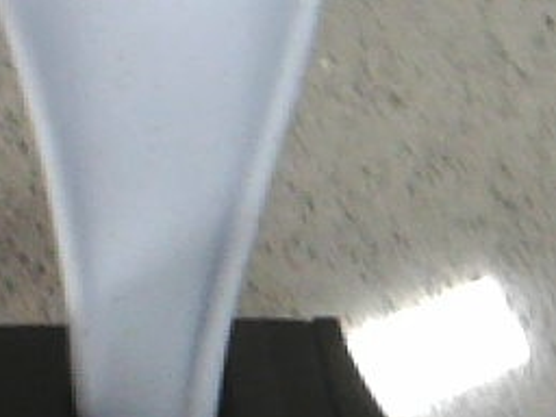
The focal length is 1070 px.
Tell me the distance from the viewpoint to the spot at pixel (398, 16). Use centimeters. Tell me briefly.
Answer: The spot at pixel (398, 16) has a depth from the camera of 32.0 cm.
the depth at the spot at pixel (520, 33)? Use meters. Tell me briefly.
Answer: Along the camera's viewing axis, the spot at pixel (520, 33) is 0.322 m out.
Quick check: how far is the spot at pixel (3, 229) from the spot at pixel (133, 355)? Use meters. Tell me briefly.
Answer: The distance from the spot at pixel (3, 229) to the spot at pixel (133, 355) is 0.212 m.
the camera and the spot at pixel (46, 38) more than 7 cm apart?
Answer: Yes.
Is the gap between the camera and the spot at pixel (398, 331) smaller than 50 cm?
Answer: Yes.
